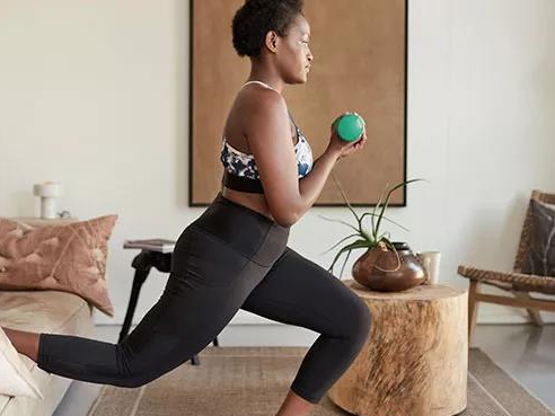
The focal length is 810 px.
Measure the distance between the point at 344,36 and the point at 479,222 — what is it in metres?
1.33

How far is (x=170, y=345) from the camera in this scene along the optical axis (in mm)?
2140

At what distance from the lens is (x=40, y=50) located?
14.6 feet

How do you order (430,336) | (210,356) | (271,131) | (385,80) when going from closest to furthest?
(271,131), (430,336), (210,356), (385,80)

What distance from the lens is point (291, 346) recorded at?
417 cm

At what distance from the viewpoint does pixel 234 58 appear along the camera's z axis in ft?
14.9

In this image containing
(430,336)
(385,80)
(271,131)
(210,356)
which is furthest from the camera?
(385,80)

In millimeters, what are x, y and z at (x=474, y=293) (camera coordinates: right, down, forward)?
(1005, 437, 4265)

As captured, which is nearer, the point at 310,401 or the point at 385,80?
the point at 310,401

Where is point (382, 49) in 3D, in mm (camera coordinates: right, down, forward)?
(596, -901, 4617)

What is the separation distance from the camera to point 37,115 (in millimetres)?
4467

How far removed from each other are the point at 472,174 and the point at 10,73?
269 centimetres

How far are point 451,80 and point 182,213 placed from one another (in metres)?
1.72

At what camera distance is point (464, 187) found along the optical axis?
4.77 m

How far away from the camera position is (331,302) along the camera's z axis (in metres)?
2.38

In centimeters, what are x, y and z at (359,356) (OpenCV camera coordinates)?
(29, 54, 299)

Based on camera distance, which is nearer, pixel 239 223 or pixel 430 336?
pixel 239 223

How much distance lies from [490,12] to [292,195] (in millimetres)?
3014

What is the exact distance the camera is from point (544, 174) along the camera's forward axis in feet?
15.8

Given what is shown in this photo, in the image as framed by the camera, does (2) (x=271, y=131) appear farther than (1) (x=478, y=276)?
No

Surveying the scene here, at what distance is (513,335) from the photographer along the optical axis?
4.53 metres

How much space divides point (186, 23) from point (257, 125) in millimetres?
2551

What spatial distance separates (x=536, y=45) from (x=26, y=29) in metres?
2.91
